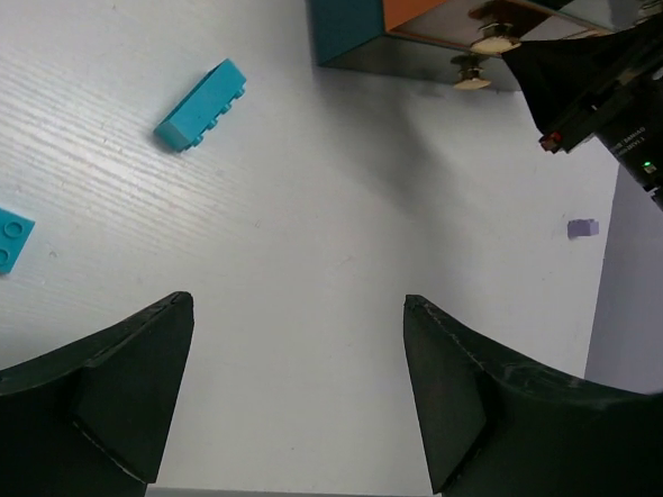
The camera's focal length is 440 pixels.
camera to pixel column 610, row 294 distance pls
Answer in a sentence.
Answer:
Seen from the camera, pixel column 610, row 294 lies at a depth of 78.7 cm.
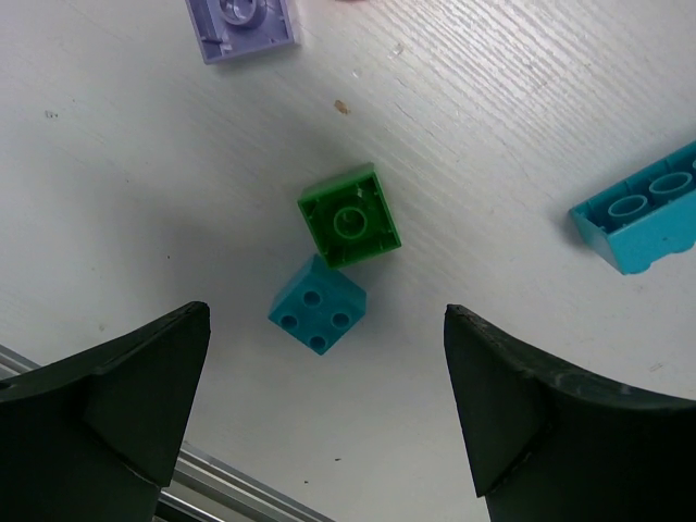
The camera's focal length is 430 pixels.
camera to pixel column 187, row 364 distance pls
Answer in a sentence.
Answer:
Seen from the camera, pixel column 187, row 364 lies at a depth of 13.0 cm.
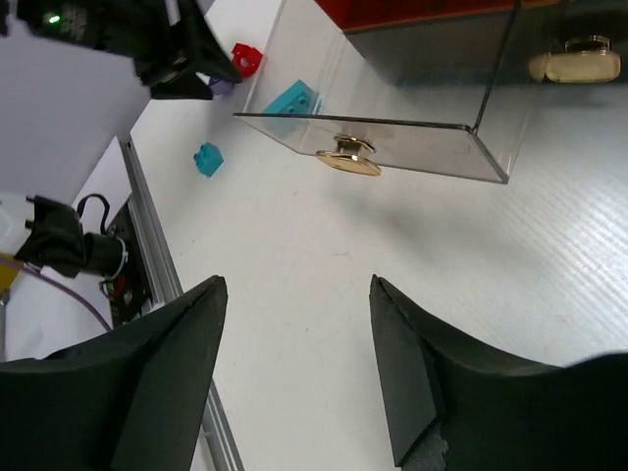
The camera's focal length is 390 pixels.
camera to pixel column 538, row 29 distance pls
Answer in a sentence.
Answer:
Seen from the camera, pixel column 538, row 29 lies at a depth of 18.8 cm.
